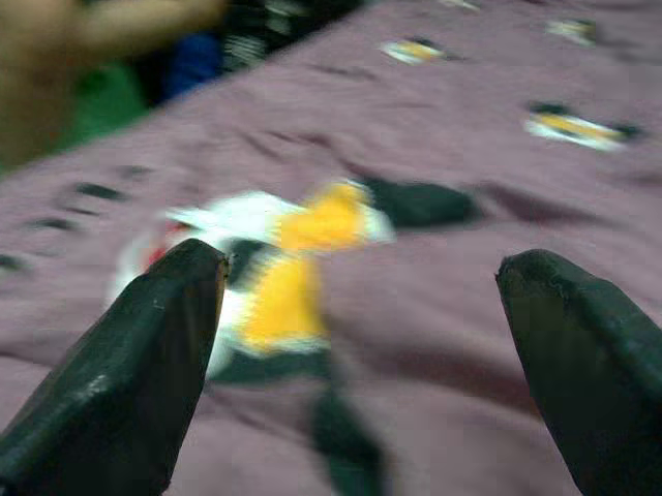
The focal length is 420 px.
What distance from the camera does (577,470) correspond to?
0.073 metres

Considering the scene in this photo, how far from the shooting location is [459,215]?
0.910ft

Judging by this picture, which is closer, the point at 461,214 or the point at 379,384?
the point at 379,384

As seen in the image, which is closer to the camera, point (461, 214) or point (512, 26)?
point (461, 214)

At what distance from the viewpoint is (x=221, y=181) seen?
0.347m

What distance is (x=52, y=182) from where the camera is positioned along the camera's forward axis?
346 mm

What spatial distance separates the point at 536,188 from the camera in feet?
1.012

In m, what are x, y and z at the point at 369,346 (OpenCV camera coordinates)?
(0.014, 0.038, 0.158)

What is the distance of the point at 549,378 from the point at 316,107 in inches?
17.57

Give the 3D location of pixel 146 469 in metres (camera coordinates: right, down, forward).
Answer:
(-0.028, 0.034, 0.064)

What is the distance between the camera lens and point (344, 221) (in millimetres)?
280

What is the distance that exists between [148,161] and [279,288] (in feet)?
0.716

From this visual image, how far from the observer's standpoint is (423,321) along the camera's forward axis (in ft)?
0.494

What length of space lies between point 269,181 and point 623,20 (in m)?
0.902

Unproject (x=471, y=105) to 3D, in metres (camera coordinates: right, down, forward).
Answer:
(0.165, -0.165, 0.497)

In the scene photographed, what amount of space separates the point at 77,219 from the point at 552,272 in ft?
1.032

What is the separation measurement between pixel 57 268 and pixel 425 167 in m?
0.280

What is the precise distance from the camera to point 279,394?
6.98 inches

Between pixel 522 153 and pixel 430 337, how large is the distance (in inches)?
11.94

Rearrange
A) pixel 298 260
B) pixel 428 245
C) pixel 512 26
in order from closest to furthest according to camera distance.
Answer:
pixel 428 245 → pixel 298 260 → pixel 512 26

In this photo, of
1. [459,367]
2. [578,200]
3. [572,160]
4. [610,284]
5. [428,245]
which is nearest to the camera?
[610,284]

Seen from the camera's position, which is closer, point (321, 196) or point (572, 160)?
point (321, 196)

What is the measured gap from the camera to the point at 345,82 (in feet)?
1.838
